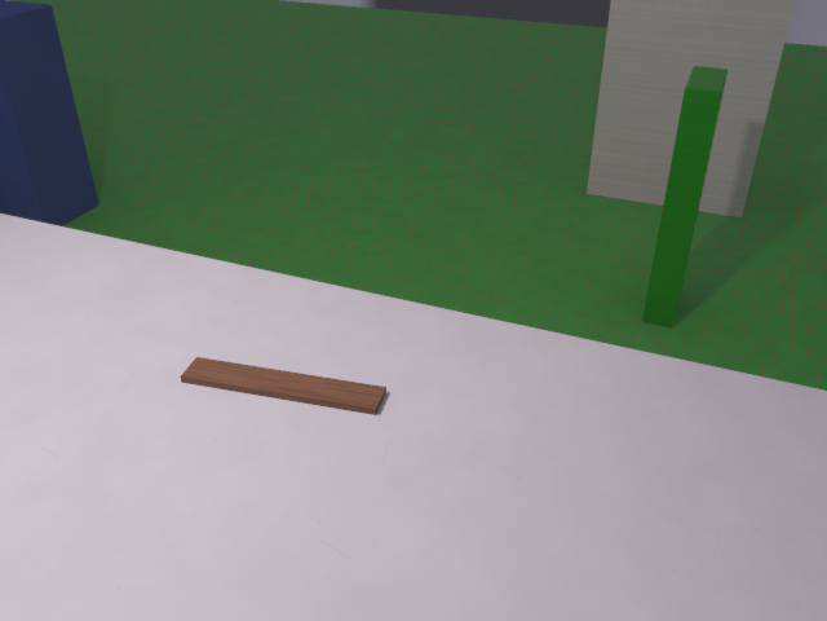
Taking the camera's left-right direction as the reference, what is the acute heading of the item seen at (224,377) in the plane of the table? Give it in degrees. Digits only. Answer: 15
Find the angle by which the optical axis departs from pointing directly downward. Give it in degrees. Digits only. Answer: 58
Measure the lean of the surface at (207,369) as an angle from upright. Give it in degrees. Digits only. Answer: 90
